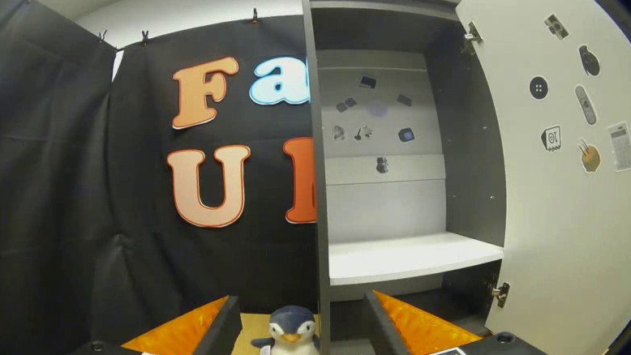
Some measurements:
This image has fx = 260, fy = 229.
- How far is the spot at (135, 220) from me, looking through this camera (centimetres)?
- roughly 82.4 cm
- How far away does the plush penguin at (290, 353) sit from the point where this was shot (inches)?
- roughly 18.1 in
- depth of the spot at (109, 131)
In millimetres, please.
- roughly 805 mm
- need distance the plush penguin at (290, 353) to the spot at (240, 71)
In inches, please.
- roughly 40.7 in
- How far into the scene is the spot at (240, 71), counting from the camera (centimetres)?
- roughly 89.6 cm
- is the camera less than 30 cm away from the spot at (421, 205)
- no
